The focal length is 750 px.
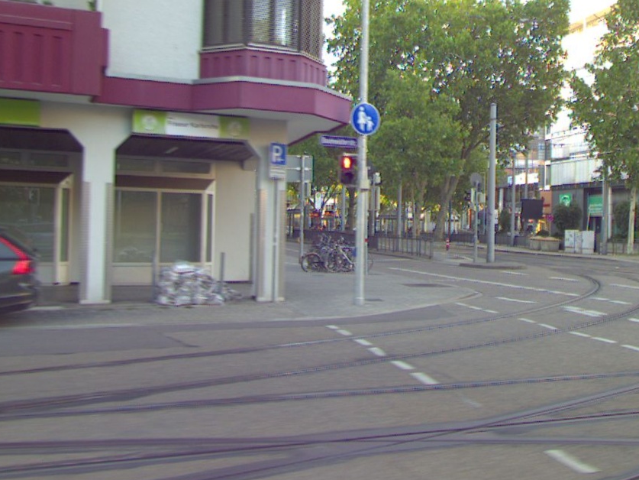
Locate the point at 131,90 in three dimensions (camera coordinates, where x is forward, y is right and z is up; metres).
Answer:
(13.20, -3.26, 2.51)

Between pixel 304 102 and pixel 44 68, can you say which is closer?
pixel 44 68

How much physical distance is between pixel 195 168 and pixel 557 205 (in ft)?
214

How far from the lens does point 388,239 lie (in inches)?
1626

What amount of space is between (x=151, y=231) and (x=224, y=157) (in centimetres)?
248

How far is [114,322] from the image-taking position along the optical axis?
10973 millimetres

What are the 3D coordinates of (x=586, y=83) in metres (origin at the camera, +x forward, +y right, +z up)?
(39.99, 14.57, 8.16)

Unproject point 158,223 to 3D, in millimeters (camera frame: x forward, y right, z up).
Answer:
(18730, -3953, 393)

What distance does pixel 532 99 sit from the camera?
57.1 metres

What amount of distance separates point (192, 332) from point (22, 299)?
281cm

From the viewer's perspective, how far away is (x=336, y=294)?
1481 centimetres

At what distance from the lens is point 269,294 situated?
14.5 meters

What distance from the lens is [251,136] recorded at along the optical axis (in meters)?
14.5

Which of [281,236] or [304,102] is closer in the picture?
[304,102]

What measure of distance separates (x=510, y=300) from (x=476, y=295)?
1.00 m

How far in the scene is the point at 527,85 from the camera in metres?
57.7

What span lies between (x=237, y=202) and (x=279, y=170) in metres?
4.07

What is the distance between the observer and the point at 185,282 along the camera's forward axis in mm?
13794

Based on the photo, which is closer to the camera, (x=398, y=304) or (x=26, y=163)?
(x=398, y=304)

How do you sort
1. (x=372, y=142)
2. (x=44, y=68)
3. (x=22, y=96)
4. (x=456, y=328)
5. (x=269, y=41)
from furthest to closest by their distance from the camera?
1. (x=372, y=142)
2. (x=269, y=41)
3. (x=22, y=96)
4. (x=44, y=68)
5. (x=456, y=328)

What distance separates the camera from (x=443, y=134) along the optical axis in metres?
38.0

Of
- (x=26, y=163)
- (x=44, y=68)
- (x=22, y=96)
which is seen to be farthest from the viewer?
(x=26, y=163)

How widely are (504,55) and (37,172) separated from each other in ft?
157
